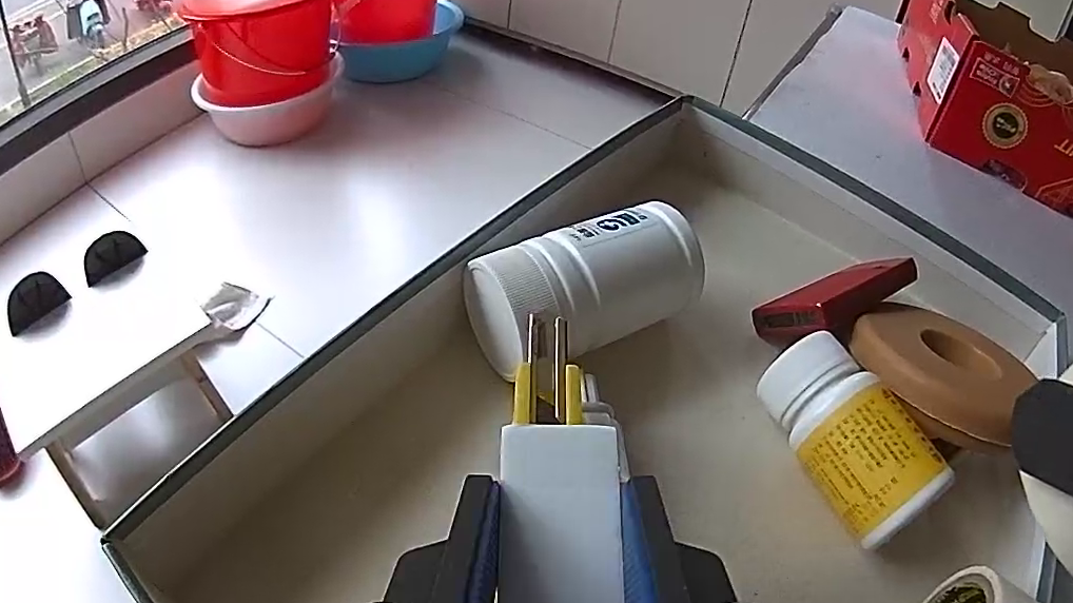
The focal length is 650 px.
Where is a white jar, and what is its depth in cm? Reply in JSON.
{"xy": [584, 278], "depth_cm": 18.2}
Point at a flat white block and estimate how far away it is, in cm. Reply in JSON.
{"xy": [559, 547], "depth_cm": 11.3}
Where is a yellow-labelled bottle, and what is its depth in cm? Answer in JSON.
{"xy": [864, 444], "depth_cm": 16.1}
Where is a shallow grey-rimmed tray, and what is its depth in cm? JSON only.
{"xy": [326, 363], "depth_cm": 15.9}
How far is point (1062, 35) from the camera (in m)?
0.732
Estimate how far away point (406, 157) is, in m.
1.194
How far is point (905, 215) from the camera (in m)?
0.250
